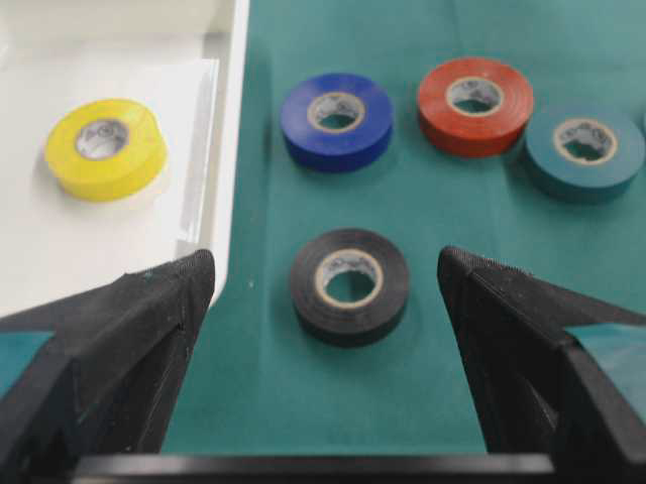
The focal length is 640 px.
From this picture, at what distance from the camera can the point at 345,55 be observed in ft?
1.564

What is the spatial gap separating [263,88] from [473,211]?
177 mm

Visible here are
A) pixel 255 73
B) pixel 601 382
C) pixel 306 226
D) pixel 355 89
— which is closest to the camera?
pixel 601 382

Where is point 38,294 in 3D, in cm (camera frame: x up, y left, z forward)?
(-3.4, 16.4, 38.0)

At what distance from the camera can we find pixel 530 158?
39.4cm

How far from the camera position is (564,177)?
0.380m

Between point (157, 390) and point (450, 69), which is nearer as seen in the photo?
point (157, 390)

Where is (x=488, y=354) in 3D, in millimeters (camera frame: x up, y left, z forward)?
(-25, -37, 138)

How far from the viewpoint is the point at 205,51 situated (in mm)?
489

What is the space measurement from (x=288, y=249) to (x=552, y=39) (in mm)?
258

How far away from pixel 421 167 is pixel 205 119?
155 mm

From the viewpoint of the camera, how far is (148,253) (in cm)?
39.1

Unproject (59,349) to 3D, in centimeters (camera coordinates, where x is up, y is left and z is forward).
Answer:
(-1.7, 3.8, 9.5)

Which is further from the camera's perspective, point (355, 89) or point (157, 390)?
point (355, 89)

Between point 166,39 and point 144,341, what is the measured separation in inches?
16.81

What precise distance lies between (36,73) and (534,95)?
0.366m

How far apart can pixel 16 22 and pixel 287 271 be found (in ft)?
0.999

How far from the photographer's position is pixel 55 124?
45.6cm

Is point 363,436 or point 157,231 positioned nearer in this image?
point 363,436

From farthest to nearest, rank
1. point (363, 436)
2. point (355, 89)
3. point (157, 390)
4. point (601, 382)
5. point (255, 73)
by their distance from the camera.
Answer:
point (255, 73), point (355, 89), point (363, 436), point (157, 390), point (601, 382)

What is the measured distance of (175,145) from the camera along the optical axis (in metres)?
0.438

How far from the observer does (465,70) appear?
1.424 ft

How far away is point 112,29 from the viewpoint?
0.498m
